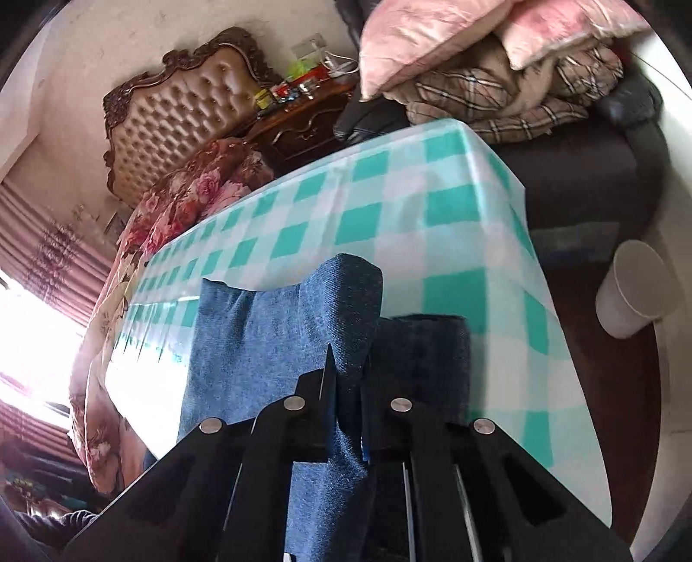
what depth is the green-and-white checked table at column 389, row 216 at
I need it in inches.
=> 11.4 in
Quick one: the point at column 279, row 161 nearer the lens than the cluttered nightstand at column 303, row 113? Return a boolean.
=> false
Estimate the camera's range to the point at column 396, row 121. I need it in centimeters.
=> 49.0 cm
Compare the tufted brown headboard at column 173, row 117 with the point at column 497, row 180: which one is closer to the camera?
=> the point at column 497, row 180
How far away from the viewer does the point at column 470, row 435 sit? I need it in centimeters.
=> 6.0 cm
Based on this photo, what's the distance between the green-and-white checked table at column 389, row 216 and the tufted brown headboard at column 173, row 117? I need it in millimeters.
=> 1734 mm
